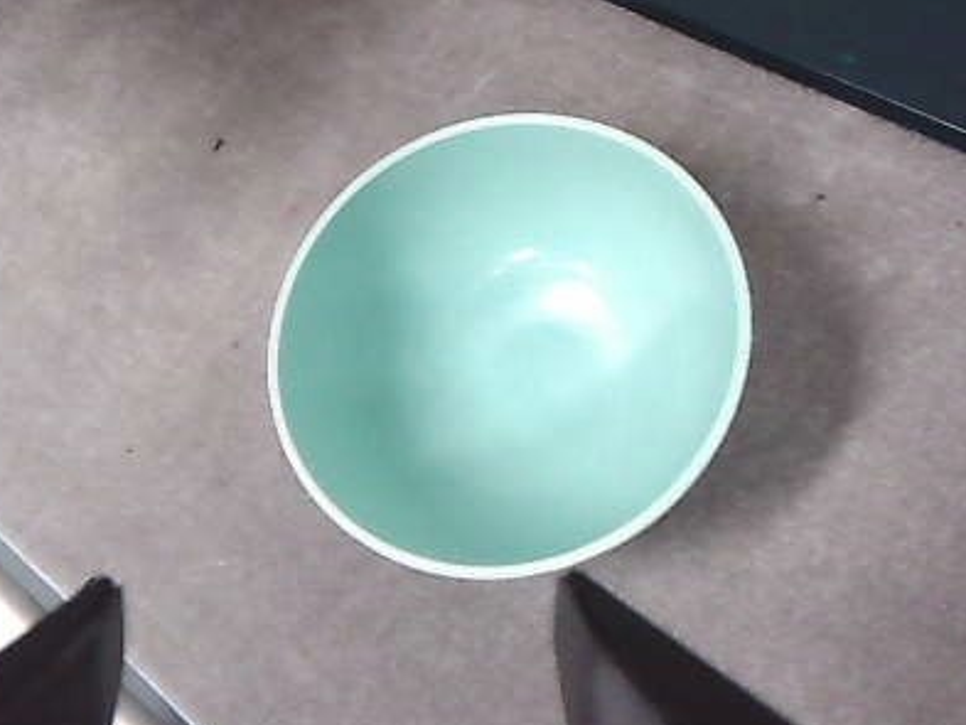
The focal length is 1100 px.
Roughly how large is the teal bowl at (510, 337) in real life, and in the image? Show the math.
Physical span ≈ 12.0 cm
Edges: (271, 346), (748, 346)
Apparent span = 748 - 271 = 477 px
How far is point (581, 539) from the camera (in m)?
0.269
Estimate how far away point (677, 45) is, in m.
0.338
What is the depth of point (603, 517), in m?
0.274
